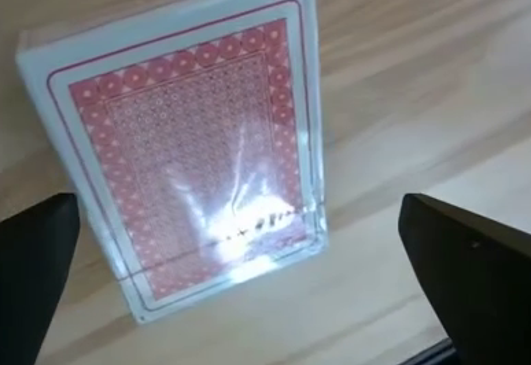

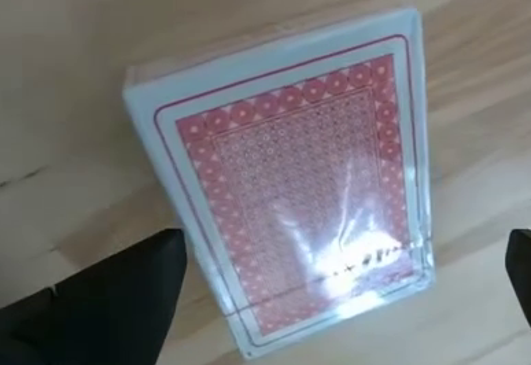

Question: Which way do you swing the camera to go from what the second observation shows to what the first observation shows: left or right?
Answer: right

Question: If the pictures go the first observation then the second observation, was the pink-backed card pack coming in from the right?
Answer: no

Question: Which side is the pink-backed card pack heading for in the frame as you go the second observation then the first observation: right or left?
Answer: left

